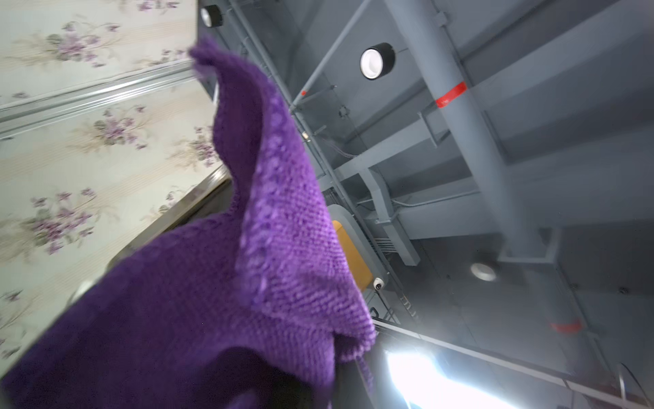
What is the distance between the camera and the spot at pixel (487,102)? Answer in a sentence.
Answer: The spot at pixel (487,102) sits 146.3 centimeters from the camera.
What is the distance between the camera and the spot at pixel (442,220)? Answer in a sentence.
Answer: The spot at pixel (442,220) sits 208.6 centimeters from the camera.
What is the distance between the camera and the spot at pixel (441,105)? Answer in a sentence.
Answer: The spot at pixel (441,105) sits 138.4 centimeters from the camera.
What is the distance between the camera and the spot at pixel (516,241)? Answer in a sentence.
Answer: The spot at pixel (516,241) sits 150.3 centimeters from the camera.
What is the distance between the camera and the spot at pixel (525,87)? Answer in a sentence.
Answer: The spot at pixel (525,87) sits 131.8 centimeters from the camera.
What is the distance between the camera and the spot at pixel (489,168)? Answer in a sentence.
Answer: The spot at pixel (489,168) sits 139.5 centimeters from the camera.
